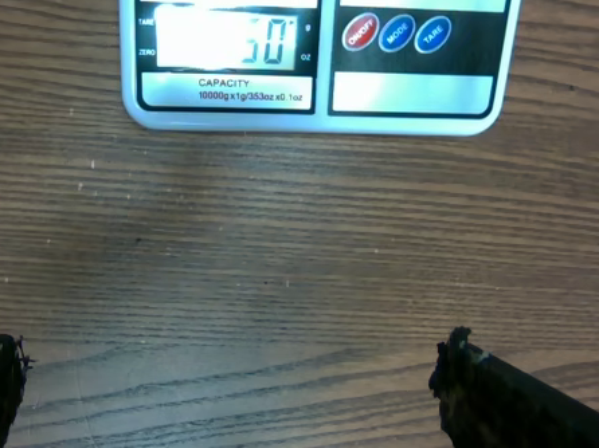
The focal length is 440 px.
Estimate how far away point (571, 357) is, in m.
0.212
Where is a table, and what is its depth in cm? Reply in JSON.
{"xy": [207, 234], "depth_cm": 18.9}
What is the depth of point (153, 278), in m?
0.190
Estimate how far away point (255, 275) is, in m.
0.193
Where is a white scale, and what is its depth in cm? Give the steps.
Location: (418, 93)
Edge pixels: (121, 50), (511, 50)
Apparent span = 511 − 121 = 390 px
True span ≈ 15.1 cm
Distance from the camera = focal length × true span / apparent span = 440 × 15.1 / 390 = 17.0 cm
